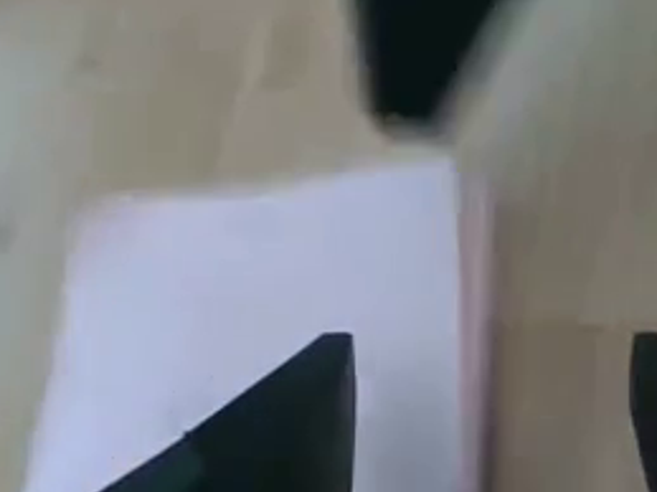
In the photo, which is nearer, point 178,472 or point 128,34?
point 178,472

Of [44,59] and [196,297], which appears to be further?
[44,59]

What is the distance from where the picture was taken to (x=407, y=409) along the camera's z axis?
0.424ft

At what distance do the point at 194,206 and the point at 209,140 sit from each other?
1.8cm

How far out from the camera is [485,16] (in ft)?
0.29

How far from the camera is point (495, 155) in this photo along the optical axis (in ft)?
0.47

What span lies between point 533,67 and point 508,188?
0.085ft

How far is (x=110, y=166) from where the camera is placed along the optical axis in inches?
7.16

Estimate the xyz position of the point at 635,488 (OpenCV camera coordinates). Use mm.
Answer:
(43, 34, 112)

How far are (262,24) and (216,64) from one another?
0.044 ft

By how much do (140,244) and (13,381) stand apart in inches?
1.42

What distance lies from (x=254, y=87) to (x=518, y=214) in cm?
6.7

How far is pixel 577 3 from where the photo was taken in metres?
0.15

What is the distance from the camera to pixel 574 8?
15.1 centimetres

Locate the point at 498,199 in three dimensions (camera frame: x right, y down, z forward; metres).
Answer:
(0.030, -0.008, 0.140)

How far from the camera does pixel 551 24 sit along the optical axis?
0.15 metres

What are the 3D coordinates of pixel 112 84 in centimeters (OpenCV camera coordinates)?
(-4.8, -3.7, 19.3)

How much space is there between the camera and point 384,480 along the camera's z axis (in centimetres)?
12.6

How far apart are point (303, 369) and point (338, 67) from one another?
8.9 cm

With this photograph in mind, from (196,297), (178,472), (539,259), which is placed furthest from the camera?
(196,297)

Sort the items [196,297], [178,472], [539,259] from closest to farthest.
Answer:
[178,472], [539,259], [196,297]

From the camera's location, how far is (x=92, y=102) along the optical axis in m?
0.19
